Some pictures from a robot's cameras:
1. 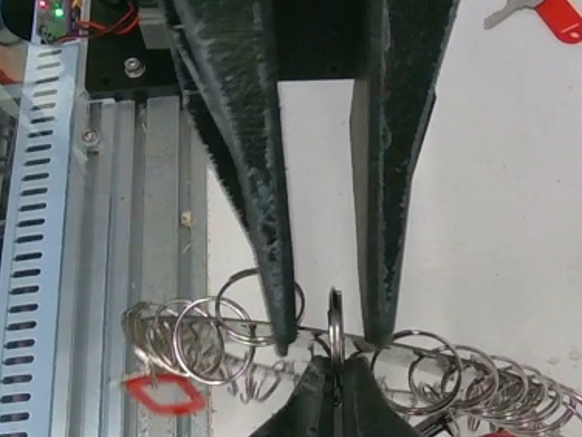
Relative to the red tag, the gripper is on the left.
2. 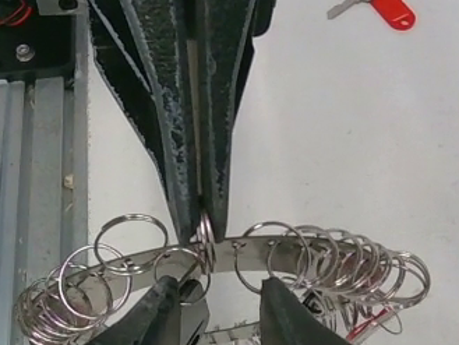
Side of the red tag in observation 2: right.
